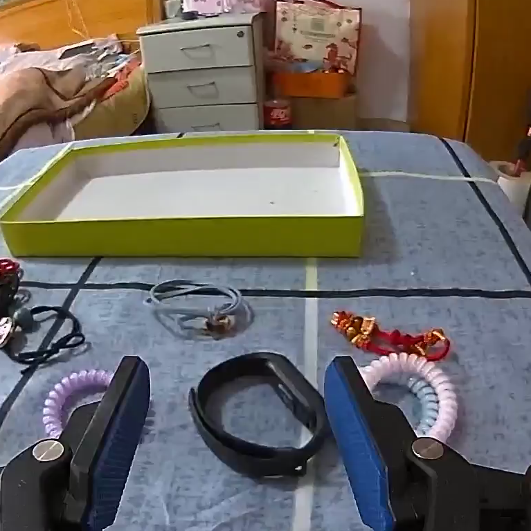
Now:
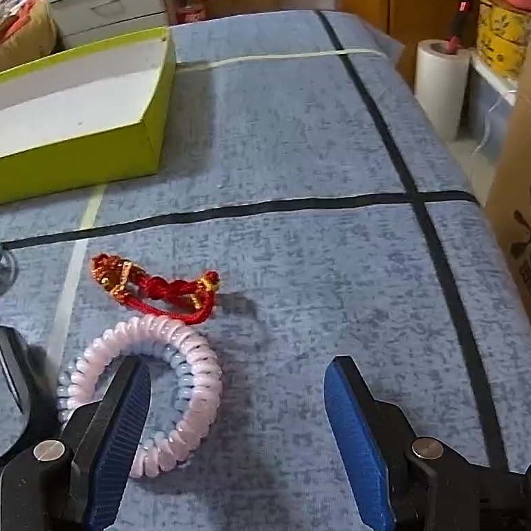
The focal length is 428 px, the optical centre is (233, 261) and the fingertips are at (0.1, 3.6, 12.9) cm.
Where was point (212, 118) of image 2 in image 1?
[389, 221]
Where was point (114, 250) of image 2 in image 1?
[345, 310]
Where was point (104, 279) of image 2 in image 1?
[349, 329]
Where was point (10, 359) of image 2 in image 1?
[295, 381]
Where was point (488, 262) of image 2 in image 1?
out of view
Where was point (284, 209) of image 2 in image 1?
[461, 295]
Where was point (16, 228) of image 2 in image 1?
[239, 280]
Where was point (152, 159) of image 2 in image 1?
[357, 246]
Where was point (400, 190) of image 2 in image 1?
[529, 289]
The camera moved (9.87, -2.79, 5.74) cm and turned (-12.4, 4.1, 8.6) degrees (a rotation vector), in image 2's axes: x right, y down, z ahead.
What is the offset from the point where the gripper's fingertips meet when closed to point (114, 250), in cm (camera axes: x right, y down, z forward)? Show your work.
In image 1: (345, 310)
Lens distortion: small
Corrected for the turn = (345, 310) rotated by (12.4, -4.1, -8.6) degrees = (312, 202)
Parallax in x = 312 − 114 = 198 px
Pixels from centre = 312 − 233 = 79 px
Depth = (focal length × move right − pixels from centre × move ahead) ÷ parallax = (428 × 9.87 − 79 × 5.74) ÷ 198 = (4224.36 − 453.46) ÷ 198 = 3770.9 ÷ 198 = 19.0 cm
Right of the camera = (x − centre x) × depth ÷ focal length = (114 − 233) × 19.0 ÷ 428 = -5.3 cm
Down from the camera = (y − centre y) × depth ÷ focal length = (250 − 261) × 19.0 ÷ 428 = -0.5 cm
From the fingertips = (right, down, depth) − fingertips = (-5.3, -0.5, 19.0) − (0.1, 3.6, 12.9) = (-5.4, -4.1, 6.1) cm
Between the fingers? no
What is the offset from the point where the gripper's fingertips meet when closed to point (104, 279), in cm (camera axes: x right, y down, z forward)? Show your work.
In image 1: (349, 329)
Lens distortion: small
Corrected for the turn = (349, 329) rotated by (12.4, -4.1, -8.6) degrees = (318, 220)
Parallax in x = 318 − 104 = 214 px
Pixels from centre = 318 − 233 = 85 px
Depth = (focal length × move right − pixels from centre × move ahead) ÷ parallax = (428 × 9.87 − 85 × 5.74) ÷ 214 = (4224.36 − 487.9) ÷ 214 = 3736.46 ÷ 214 = 17.5 cm
Right of the camera ≈ -5.4 cm
Down from the camera ≈ 0.8 cm
From the fingertips = (right, down, depth) − fingertips = (-5.4, 0.8, 17.5) − (0.1, 3.6, 12.9) = (-5.5, -2.8, 4.6) cm
Between the fingers? no
